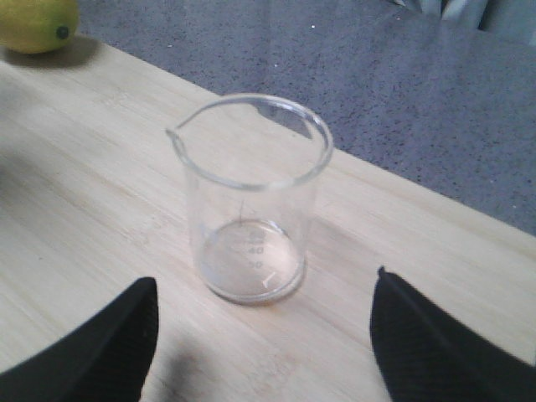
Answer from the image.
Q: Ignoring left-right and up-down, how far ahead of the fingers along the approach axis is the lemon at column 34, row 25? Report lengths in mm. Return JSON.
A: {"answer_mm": 173}
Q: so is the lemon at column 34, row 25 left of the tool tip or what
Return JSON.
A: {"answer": true}
